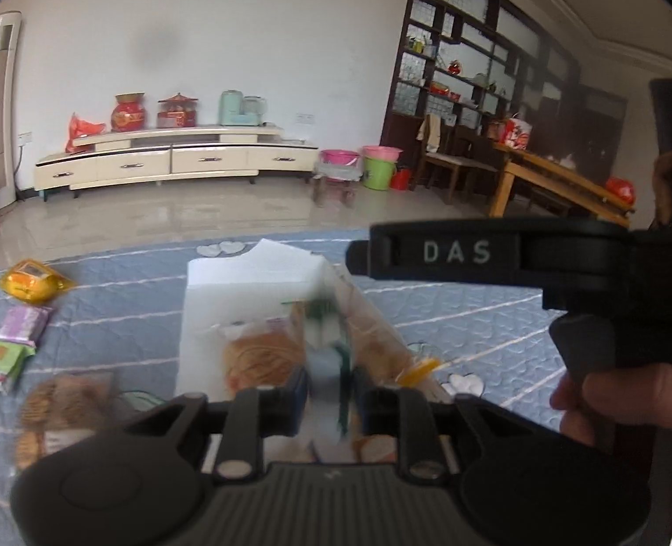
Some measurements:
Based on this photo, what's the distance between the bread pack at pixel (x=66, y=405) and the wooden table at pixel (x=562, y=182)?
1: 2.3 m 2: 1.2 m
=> 1
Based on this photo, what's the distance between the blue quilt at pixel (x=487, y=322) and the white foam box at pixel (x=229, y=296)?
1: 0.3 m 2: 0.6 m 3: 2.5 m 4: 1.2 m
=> 1
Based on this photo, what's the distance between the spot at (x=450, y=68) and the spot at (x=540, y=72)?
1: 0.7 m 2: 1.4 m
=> 2
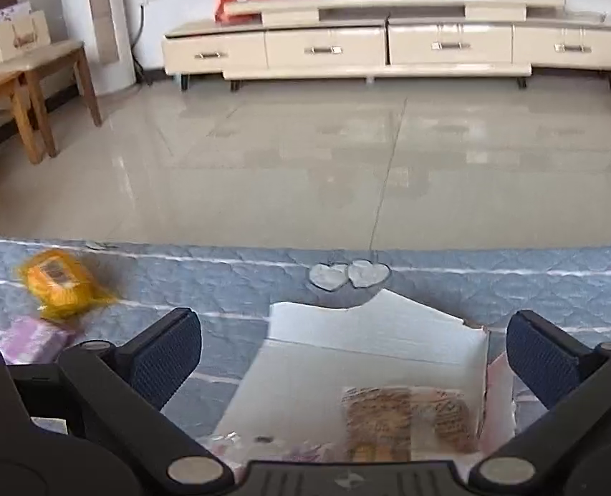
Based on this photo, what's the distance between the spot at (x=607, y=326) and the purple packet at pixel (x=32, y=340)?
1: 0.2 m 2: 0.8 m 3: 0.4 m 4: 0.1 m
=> 3
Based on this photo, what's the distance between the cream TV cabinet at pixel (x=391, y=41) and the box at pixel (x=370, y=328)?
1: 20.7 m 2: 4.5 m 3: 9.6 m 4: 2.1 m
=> 4
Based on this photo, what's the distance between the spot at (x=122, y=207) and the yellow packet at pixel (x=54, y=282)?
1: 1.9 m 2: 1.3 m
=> 2
